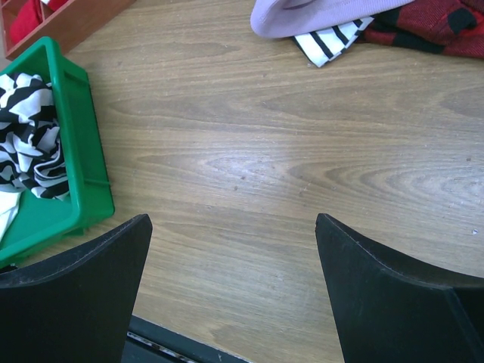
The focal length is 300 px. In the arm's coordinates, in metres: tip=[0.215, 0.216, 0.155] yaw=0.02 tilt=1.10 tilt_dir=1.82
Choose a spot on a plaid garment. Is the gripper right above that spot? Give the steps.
Plaid garment: at (439, 26)
Going straight down, the gripper lands at: (300, 228)
Offset right in the picture: about 0.122 m
Offset up in the picture: about 0.143 m
Picture right, in the arm's axes = (cos(yaw), sin(yaw)) = (cos(0.02), sin(0.02)) = (1.000, 0.020)
Picture up, in the arm's axes = (-sin(yaw), cos(yaw)) = (-0.020, 1.000)
Move = offset right * picture right + offset up * picture up = 0.122 * (1.000, 0.020) + 0.143 * (-0.020, 1.000) = (0.119, 0.145) m
Target = tip + move = (0.215, 0.216) + (0.119, 0.145) = (0.334, 0.361) m
Distance to move = sqrt(0.119^2 + 0.145^2) = 0.188 m
Lined up (within 0.02 m)? 0.188 >= 0.02, so no
